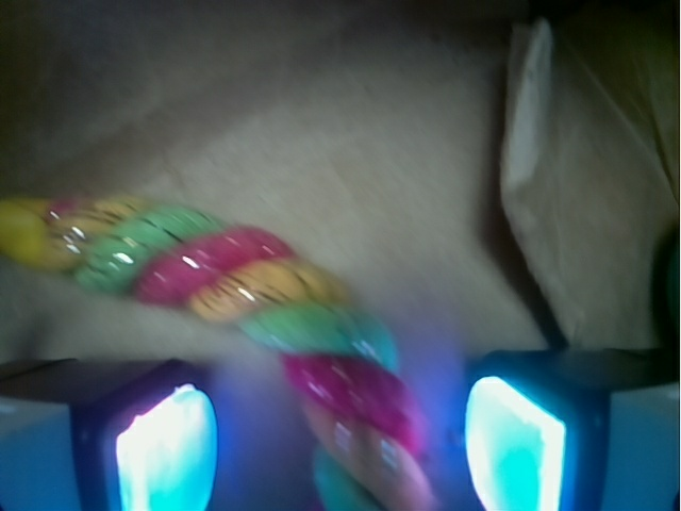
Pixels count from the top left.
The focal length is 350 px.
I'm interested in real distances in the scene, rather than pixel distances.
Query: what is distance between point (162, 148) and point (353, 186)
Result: 3.9 cm
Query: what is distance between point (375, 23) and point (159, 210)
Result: 6.0 cm
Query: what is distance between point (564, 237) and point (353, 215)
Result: 4.1 cm
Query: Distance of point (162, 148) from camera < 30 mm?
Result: no
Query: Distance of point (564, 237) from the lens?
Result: 6.5 cm
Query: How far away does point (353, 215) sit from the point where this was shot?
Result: 7.0 cm
